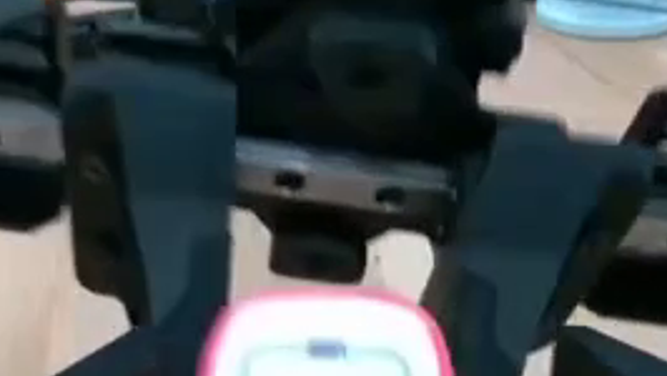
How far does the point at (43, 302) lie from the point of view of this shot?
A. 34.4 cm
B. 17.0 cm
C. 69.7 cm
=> A
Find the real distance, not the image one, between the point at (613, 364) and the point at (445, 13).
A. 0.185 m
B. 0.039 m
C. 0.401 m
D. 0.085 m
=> D
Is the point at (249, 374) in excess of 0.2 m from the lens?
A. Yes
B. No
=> B
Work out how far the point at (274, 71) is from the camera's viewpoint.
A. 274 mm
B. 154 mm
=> B
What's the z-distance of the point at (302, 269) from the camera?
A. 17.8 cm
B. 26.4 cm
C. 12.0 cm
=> A
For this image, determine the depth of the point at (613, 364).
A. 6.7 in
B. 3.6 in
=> B
